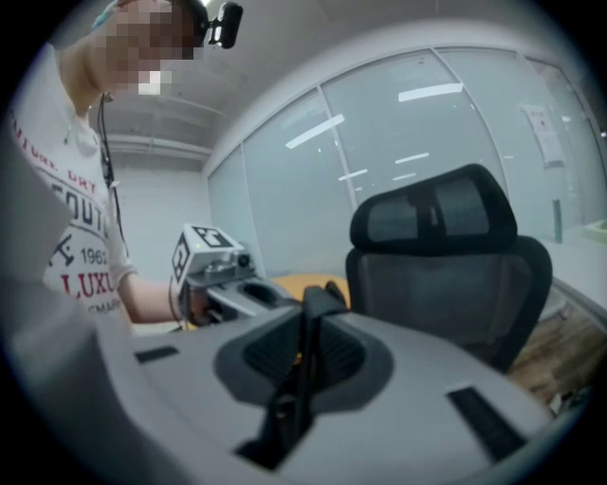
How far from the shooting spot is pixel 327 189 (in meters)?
1.024

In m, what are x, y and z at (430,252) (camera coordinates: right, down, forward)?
(0.272, 0.030, 0.257)

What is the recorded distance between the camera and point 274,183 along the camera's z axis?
1266 millimetres

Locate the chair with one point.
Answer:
(446, 256)

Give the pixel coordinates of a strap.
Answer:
(309, 354)

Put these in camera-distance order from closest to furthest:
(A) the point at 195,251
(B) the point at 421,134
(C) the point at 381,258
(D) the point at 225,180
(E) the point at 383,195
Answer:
(A) the point at 195,251
(E) the point at 383,195
(C) the point at 381,258
(B) the point at 421,134
(D) the point at 225,180

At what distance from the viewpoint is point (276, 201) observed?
4.208 feet

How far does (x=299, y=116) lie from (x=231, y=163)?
3.484 ft

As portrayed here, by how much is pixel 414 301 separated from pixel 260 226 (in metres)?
1.398

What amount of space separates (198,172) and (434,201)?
10.267ft

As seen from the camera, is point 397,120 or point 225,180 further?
point 225,180

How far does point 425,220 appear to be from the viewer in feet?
0.855

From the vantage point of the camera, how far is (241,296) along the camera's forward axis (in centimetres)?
13.6

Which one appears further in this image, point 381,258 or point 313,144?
point 313,144

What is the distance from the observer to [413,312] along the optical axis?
29.1cm

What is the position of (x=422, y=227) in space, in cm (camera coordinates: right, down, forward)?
(25.8, -2.5, 26.8)

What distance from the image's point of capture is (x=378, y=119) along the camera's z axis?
2.462 ft

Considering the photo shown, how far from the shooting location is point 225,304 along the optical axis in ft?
0.400

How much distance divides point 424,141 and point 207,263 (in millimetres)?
1177
